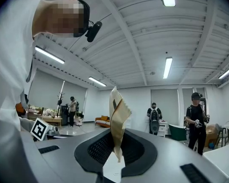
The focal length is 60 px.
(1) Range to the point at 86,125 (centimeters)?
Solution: 355.5 cm.
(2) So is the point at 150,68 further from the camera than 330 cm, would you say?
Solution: No.
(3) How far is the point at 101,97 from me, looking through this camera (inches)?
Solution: 204.7 in.
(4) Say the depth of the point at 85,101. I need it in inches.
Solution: 175.4 in.
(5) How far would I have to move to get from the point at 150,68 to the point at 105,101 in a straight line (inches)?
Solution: 148.3 in.
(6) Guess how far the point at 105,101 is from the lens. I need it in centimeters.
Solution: 485.5 cm.
